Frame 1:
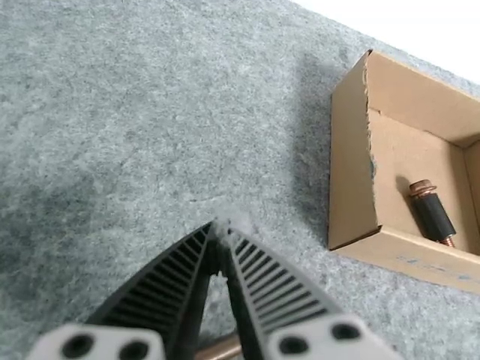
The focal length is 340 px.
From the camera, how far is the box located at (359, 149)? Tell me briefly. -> 0.226m.
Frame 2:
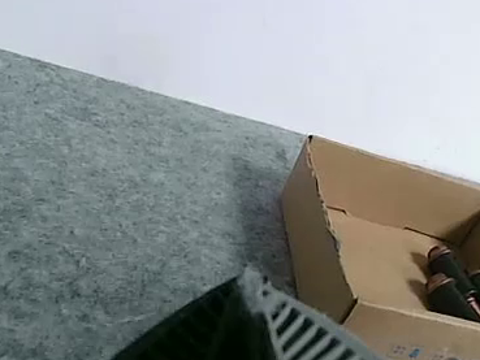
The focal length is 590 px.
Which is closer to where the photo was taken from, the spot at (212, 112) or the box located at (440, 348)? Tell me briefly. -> The box located at (440, 348) is in front.
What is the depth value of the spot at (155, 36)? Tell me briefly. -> About 0.443m.
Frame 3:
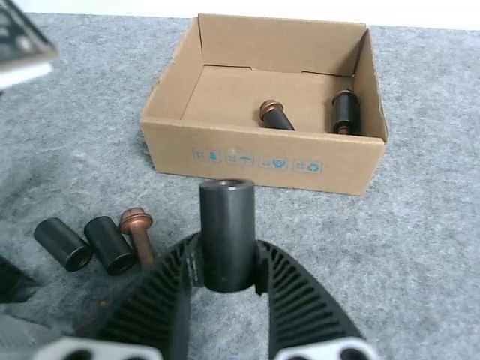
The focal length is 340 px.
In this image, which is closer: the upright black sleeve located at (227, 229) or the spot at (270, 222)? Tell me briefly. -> That would be the upright black sleeve located at (227, 229).
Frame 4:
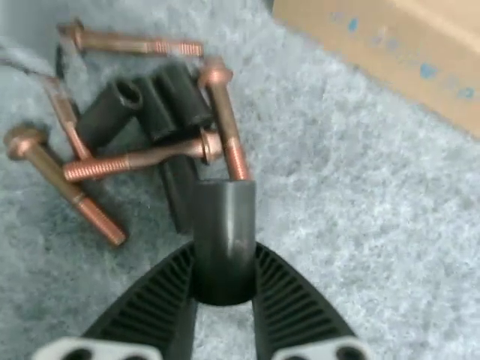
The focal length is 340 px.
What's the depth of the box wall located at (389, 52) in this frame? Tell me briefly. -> Approximately 0.184m.
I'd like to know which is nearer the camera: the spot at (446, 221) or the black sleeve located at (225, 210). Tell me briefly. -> The black sleeve located at (225, 210) is closer to the camera.
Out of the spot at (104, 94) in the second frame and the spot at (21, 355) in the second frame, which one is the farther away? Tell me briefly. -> The spot at (104, 94) in the second frame, by depth.
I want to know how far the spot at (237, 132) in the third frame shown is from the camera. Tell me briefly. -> Somewhere near 0.205m.
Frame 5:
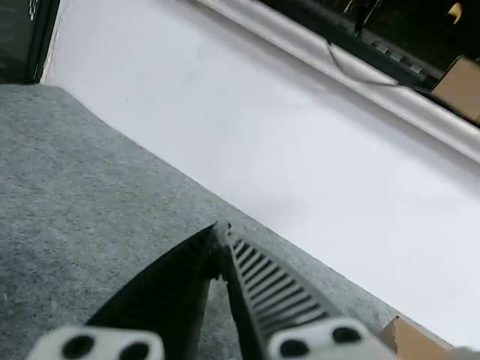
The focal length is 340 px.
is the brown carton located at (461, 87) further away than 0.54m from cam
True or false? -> false
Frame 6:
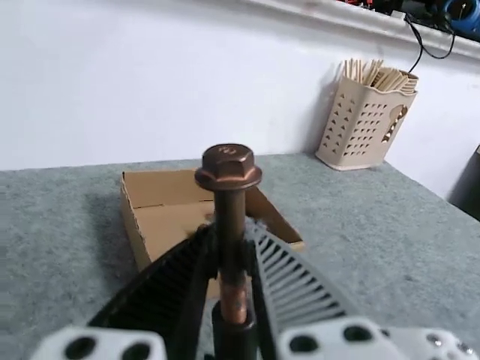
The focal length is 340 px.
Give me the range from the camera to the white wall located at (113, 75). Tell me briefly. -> Looks like 0.416m.
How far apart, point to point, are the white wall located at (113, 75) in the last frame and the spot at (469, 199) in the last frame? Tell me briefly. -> Straight line: 1.256m.
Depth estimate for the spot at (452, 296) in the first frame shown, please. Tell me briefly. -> 0.249m.
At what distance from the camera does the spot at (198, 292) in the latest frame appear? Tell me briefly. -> About 0.100m.
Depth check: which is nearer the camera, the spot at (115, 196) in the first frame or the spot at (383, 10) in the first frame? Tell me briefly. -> It looks like the spot at (115, 196) in the first frame is nearer.
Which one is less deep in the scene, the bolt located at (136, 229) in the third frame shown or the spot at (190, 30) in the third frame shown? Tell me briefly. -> I'd say the bolt located at (136, 229) in the third frame shown.
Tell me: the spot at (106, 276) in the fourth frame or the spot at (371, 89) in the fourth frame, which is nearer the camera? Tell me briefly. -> It's the spot at (106, 276) in the fourth frame.
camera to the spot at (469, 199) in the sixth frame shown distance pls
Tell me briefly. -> The camera is 1.195m from the spot at (469, 199) in the sixth frame shown.
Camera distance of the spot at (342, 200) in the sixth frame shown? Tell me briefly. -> About 0.533m.
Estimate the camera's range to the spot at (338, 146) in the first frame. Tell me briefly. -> 0.257m.
